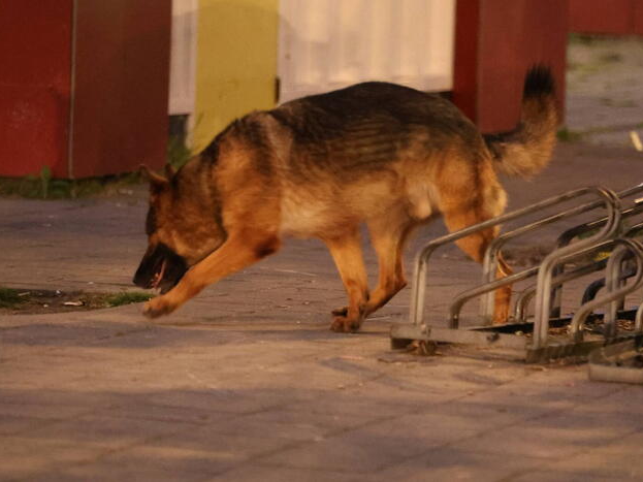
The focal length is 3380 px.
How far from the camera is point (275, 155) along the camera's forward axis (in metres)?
15.6

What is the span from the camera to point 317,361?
1389 cm

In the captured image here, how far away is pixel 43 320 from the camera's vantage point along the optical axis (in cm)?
1548

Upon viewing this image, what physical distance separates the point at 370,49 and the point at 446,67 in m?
1.81

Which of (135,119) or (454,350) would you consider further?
(135,119)

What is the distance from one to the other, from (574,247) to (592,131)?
23074 millimetres

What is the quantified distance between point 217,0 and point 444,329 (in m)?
14.4

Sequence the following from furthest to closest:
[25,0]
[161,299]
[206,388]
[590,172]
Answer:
[590,172], [25,0], [161,299], [206,388]

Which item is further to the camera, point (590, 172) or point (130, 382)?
point (590, 172)

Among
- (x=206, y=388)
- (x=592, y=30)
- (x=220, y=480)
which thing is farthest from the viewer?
(x=592, y=30)

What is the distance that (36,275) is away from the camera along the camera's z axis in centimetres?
1860

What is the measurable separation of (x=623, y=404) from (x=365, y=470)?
2235 mm

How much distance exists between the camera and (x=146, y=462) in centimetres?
1051

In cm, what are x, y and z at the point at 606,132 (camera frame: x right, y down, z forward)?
(308, -117, 3650)

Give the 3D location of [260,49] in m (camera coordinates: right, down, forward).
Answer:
(-0.52, -1.65, 29.15)

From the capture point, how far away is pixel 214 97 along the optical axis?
28.3 meters

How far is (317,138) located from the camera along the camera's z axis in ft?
51.7

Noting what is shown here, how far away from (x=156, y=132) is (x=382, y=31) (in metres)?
6.39

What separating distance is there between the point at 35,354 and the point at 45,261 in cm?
574

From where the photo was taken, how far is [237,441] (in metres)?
11.1

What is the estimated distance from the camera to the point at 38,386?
1268 centimetres

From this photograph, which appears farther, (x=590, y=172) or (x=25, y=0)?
(x=590, y=172)

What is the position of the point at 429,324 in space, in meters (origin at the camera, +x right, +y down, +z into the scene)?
(0.49, 0.37, 15.13)
